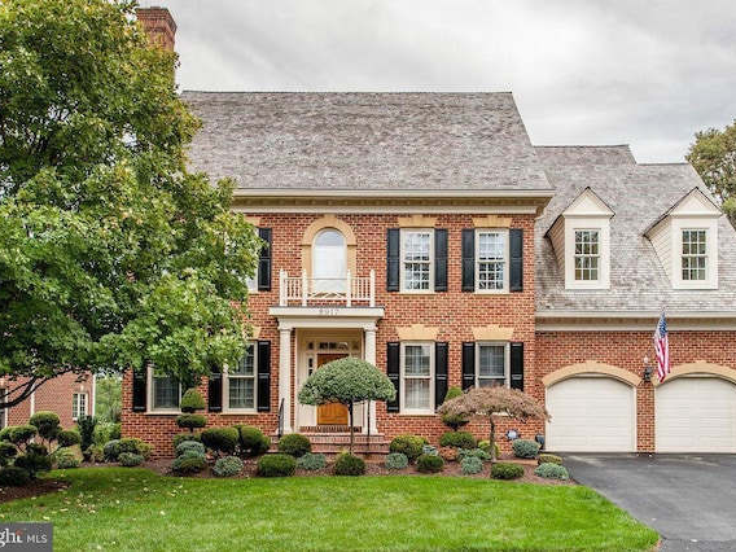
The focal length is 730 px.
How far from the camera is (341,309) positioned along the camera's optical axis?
58.4 feet

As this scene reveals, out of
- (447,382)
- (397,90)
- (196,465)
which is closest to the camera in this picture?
(196,465)

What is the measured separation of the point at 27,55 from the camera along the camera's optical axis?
11.0 meters

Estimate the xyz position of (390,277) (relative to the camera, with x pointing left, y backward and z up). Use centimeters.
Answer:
(-58, -1860, -5)

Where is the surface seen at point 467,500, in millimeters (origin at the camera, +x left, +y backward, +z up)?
(-1609, -11814, -3648)

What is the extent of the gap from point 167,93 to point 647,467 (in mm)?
12701

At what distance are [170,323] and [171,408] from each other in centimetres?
776

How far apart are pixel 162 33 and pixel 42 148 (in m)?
10.5

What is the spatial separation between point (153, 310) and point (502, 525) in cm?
621

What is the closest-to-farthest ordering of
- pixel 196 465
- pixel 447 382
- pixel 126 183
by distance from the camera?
1. pixel 126 183
2. pixel 196 465
3. pixel 447 382

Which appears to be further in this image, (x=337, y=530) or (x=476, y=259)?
(x=476, y=259)

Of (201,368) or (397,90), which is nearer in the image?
(201,368)

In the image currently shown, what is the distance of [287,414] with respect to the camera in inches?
715

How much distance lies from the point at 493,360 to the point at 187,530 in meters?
10.4

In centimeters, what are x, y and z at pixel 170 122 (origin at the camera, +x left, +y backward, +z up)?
(364, -1349, 283)

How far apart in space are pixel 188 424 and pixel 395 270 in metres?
6.36

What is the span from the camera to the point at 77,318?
12101mm

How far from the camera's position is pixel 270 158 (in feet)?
64.7

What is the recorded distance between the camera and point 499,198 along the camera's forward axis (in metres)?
18.5

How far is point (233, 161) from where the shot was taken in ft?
64.5

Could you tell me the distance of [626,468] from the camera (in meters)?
15.9

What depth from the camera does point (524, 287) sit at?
1843 cm

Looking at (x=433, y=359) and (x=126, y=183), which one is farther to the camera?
(x=433, y=359)
